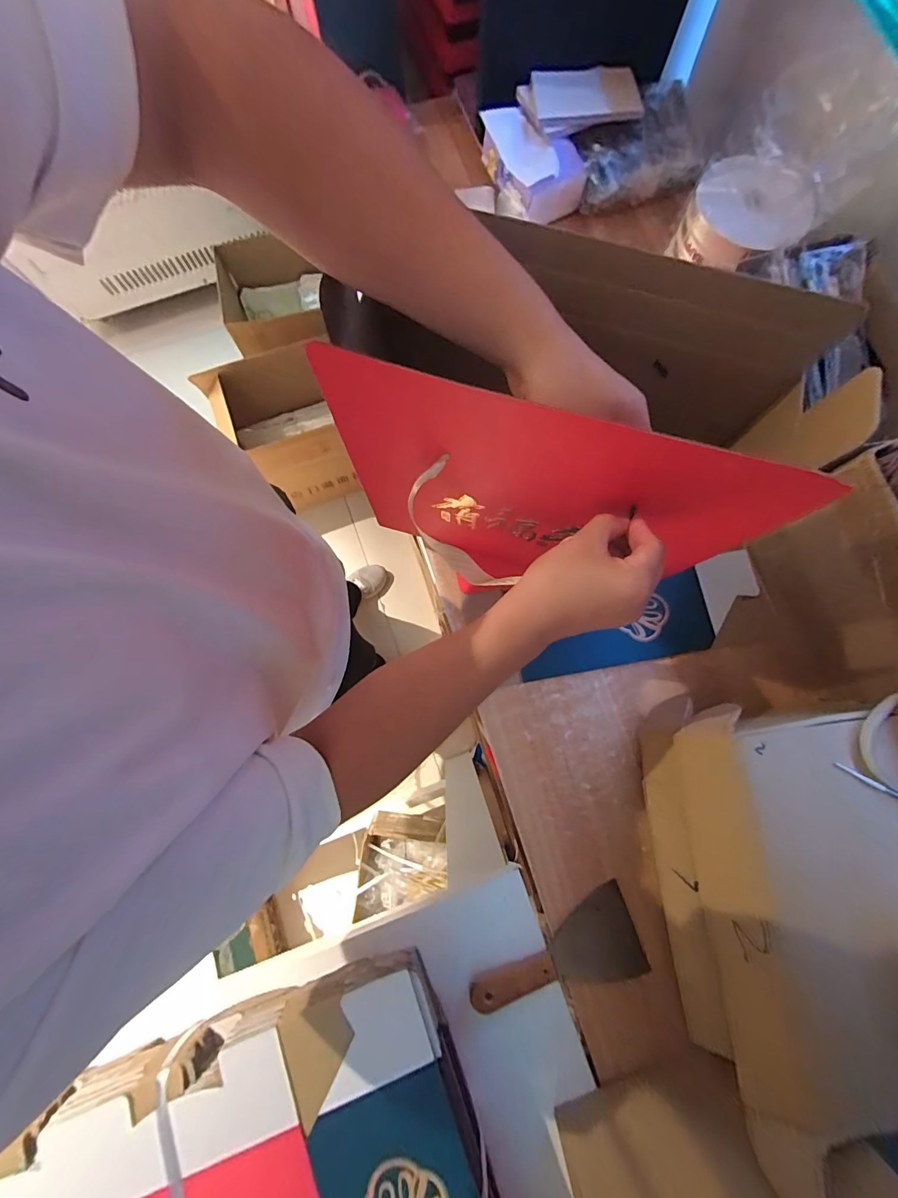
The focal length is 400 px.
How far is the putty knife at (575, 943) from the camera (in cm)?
43.6
